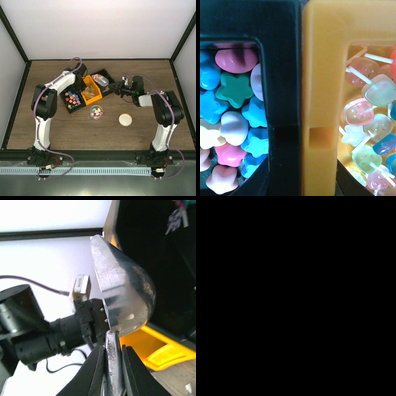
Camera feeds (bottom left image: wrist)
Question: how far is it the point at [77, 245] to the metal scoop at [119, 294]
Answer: 711 millimetres.

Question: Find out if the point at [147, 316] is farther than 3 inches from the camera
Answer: Yes.

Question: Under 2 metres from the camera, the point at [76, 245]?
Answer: Yes.

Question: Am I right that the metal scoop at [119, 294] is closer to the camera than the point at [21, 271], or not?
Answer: Yes.

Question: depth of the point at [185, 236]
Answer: 180 millimetres.

